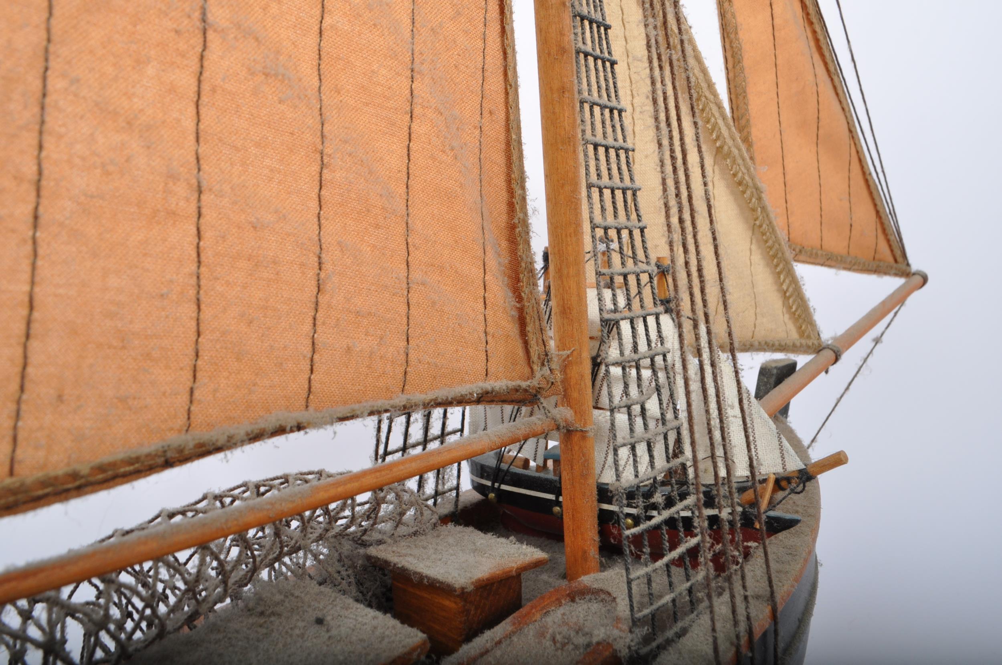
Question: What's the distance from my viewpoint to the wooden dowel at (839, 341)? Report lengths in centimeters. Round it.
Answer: Approx. 36 cm

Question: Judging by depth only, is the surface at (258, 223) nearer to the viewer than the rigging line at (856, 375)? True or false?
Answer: True

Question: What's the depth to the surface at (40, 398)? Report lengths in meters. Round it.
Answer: Approx. 0.14 m

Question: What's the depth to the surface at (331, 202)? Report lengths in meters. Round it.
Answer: Approx. 0.17 m

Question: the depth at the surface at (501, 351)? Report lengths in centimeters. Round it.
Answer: Approx. 20 cm

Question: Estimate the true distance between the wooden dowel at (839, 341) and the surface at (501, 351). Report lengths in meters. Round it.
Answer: Approx. 0.22 m

